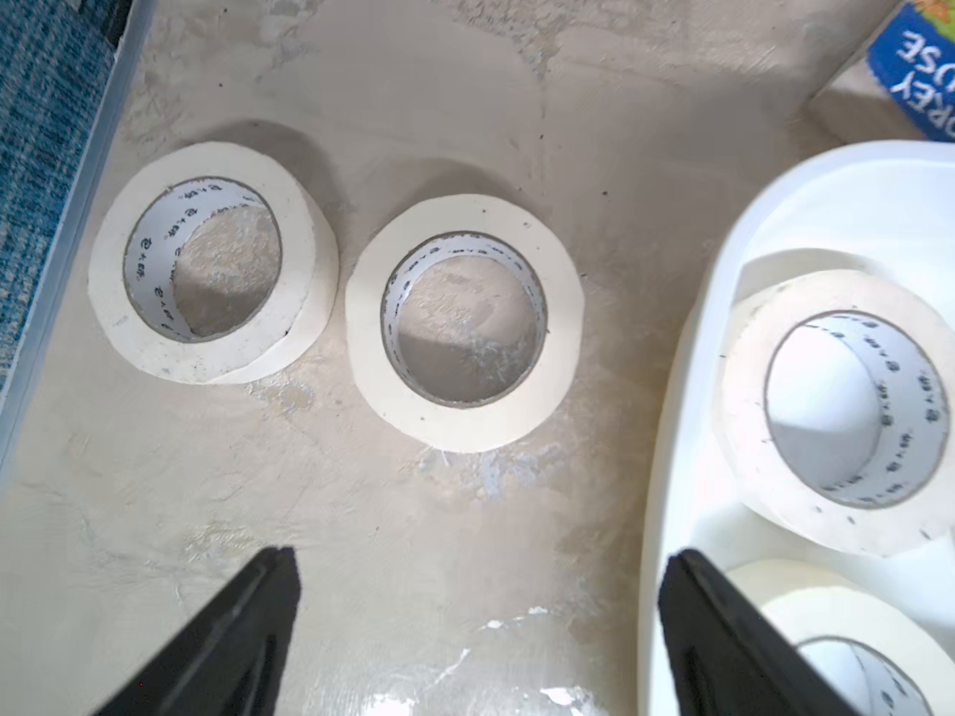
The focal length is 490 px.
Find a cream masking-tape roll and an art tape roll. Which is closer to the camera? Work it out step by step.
Cream masking-tape roll: pixel (869, 493), depth ≈ 21.8 cm
Art tape roll: pixel (205, 180), depth ≈ 24.9 cm
Comparison: 21.8 < 24.9
Closer to the camera: cream masking-tape roll
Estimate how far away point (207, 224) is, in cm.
28.0
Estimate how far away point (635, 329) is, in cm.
26.0
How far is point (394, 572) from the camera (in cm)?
24.2
